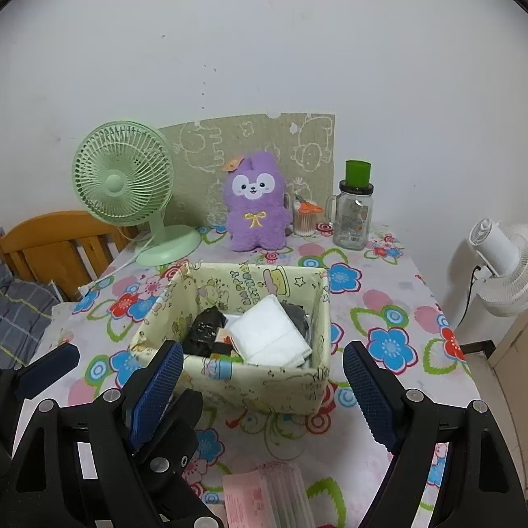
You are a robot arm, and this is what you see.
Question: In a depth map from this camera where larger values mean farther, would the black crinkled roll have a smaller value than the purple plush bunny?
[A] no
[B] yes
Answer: [B] yes

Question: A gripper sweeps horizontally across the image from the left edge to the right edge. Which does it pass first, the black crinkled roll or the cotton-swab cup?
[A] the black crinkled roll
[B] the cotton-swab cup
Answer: [A] the black crinkled roll

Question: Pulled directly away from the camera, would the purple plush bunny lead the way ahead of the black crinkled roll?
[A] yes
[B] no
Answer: [A] yes

